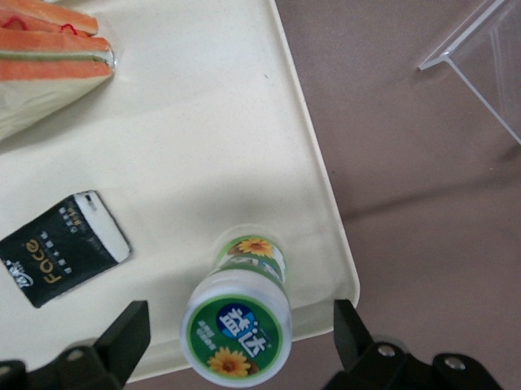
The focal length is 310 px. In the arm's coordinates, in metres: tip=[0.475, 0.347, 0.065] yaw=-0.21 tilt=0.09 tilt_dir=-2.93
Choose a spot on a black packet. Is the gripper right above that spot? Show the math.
Black packet: pixel (61, 258)
Where the gripper would land: (244, 303)
Offset right in the image ≈ -0.127 m
Offset up in the image ≈ 0.007 m
Image right, in the arm's axes = (cos(yaw), sin(yaw)) = (cos(-0.21), sin(-0.21)) = (0.978, -0.208)
Image up, in the arm's axes = (-sin(yaw), cos(yaw)) = (0.208, 0.978)
Move = offset right × image right + offset up × image up = -0.127 × (0.978, -0.208) + 0.007 × (0.208, 0.978) = (-0.123, 0.033) m
Target = tip + move = (0.475, 0.347) + (-0.123, 0.033) = (0.352, 0.380) m
Distance to move = √((-0.123)² + 0.033²) = 0.127 m
Lined up (within 0.02 m)? 0.127 ≥ 0.02, so no
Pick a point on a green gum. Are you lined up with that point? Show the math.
Green gum: pixel (240, 313)
Where the gripper would land: (244, 303)
Offset right in the image ≈ 0.000 m
Offset up in the image ≈ 0.001 m
Image right, in the arm's axes = (cos(yaw), sin(yaw)) = (cos(-0.21), sin(-0.21)) = (0.978, -0.208)
Image up, in the arm's axes = (-sin(yaw), cos(yaw)) = (0.208, 0.978)
Move = offset right × image right + offset up × image up = 0.000 × (0.978, -0.208) + 0.001 × (0.208, 0.978) = (0.000, 0.001) m
Target = tip + move = (0.475, 0.347) + (0.000, 0.001) = (0.475, 0.348) m
Distance to move = √(0.000² + 0.001²) = 0.001 m
Lined up (within 0.02 m)? 0.001 < 0.02, so yes
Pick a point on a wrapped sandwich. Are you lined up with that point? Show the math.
Wrapped sandwich: pixel (50, 61)
Where the gripper would land: (244, 303)
Offset right in the image ≈ -0.107 m
Offset up in the image ≈ 0.124 m
Image right, in the arm's axes = (cos(yaw), sin(yaw)) = (cos(-0.21), sin(-0.21)) = (0.978, -0.208)
Image up, in the arm's axes = (-sin(yaw), cos(yaw)) = (0.208, 0.978)
Move = offset right × image right + offset up × image up = -0.107 × (0.978, -0.208) + 0.124 × (0.208, 0.978) = (-0.079, 0.144) m
Target = tip + move = (0.475, 0.347) + (-0.079, 0.144) = (0.396, 0.491) m
Distance to move = √((-0.079)² + 0.144²) = 0.164 m
Lined up (within 0.02 m)? 0.164 ≥ 0.02, so no
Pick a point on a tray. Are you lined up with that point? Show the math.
Tray: pixel (211, 146)
Where the gripper would land: (244, 303)
Offset right in the image ≈ -0.032 m
Offset up in the image ≈ 0.076 m
Image right, in the arm's axes = (cos(yaw), sin(yaw)) = (cos(-0.21), sin(-0.21)) = (0.978, -0.208)
Image up, in the arm's axes = (-sin(yaw), cos(yaw)) = (0.208, 0.978)
Move = offset right × image right + offset up × image up = -0.032 × (0.978, -0.208) + 0.076 × (0.208, 0.978) = (-0.015, 0.081) m
Target = tip + move = (0.475, 0.347) + (-0.015, 0.081) = (0.460, 0.428) m
Distance to move = √((-0.015)² + 0.081²) = 0.082 m
Lined up (within 0.02 m)? 0.082 ≥ 0.02, so no
